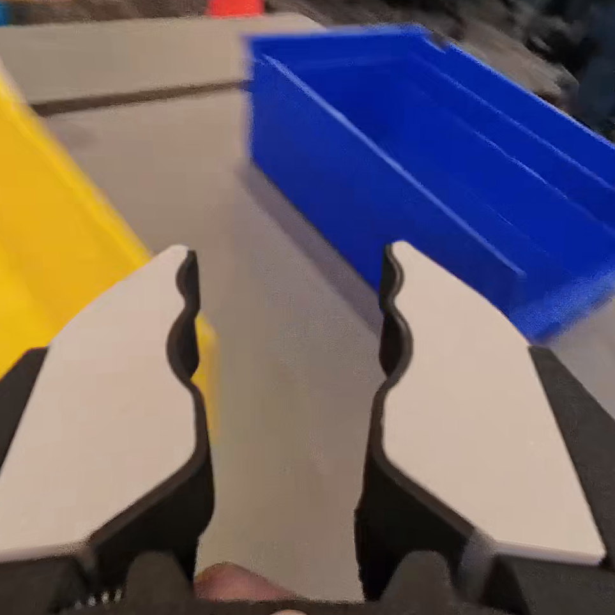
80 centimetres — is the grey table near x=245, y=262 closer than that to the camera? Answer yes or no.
yes

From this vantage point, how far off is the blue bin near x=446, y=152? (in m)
about 0.513 metres

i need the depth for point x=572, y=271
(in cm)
about 44.8 centimetres

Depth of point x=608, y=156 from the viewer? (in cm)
about 40.5 centimetres

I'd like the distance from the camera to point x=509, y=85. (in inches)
about 17.6 inches

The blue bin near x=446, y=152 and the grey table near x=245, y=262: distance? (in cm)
about 26.2 centimetres

